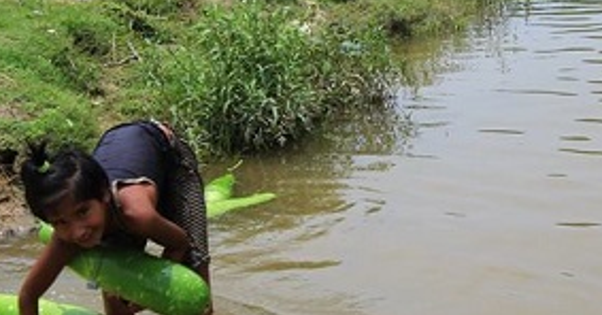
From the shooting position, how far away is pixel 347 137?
22.5ft

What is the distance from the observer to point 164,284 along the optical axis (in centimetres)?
393

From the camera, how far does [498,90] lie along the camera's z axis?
24.8ft

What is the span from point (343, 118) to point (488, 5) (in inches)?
183

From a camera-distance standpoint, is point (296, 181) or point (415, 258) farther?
point (296, 181)

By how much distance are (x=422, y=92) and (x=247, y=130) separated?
1.72 m

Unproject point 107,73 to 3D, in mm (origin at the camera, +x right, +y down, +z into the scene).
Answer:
(-1176, -513, 7251)

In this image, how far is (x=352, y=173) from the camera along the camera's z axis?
609cm

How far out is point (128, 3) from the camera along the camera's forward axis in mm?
8147

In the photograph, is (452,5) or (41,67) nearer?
(41,67)

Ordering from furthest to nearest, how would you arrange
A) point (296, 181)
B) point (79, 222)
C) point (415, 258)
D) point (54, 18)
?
point (54, 18) → point (296, 181) → point (415, 258) → point (79, 222)

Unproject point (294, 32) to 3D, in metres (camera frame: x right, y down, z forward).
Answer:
(-0.03, -0.71, 6.71)

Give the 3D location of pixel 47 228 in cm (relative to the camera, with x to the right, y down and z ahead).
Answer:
(-94, 27, 446)

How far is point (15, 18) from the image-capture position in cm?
752

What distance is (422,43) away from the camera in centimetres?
969

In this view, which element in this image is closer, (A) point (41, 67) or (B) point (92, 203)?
(B) point (92, 203)

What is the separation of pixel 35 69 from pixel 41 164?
3399 millimetres

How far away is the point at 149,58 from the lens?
7.09 meters

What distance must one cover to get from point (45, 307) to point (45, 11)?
3883 millimetres

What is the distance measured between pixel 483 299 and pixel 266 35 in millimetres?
2803

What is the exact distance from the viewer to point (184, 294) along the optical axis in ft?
12.9

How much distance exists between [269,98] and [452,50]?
3.25m

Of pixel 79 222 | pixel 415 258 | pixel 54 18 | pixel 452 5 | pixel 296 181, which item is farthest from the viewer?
pixel 452 5
